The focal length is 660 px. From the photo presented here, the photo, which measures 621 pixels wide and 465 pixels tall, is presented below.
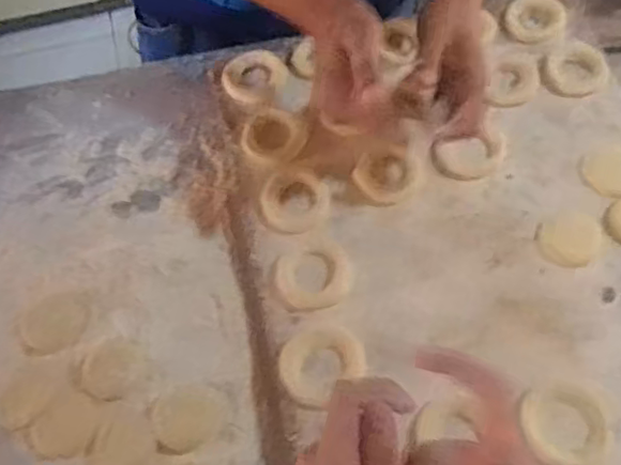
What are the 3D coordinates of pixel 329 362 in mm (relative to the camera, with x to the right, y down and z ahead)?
(16, 106, 546)

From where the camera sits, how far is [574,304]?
1.832 ft

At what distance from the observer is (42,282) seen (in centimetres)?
60.5

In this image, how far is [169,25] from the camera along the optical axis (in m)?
0.821

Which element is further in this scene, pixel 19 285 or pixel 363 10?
pixel 19 285

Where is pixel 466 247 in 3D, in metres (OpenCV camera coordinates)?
(0.141, 0.013, 0.595)

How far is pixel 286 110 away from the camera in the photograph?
68.4 cm

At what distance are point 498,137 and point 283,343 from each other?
1.002ft

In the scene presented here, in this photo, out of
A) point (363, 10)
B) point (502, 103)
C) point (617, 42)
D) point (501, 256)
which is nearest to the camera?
point (363, 10)

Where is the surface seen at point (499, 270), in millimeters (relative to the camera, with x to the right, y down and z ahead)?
(167, 34, 581)

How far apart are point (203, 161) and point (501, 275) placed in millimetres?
322

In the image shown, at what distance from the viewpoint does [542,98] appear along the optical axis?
0.674m

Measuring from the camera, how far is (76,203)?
2.200 feet

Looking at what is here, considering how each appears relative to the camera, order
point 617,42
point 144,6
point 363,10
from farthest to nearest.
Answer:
point 617,42
point 144,6
point 363,10

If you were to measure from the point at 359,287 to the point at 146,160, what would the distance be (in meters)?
0.271

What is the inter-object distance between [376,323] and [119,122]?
35.6cm

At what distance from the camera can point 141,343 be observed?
1.894 ft

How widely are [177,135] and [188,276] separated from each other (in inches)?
6.89

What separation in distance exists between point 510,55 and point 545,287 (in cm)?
27.9

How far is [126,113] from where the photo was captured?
28.20 inches

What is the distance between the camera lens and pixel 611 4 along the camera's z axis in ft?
6.092

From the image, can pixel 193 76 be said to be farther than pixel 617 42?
No
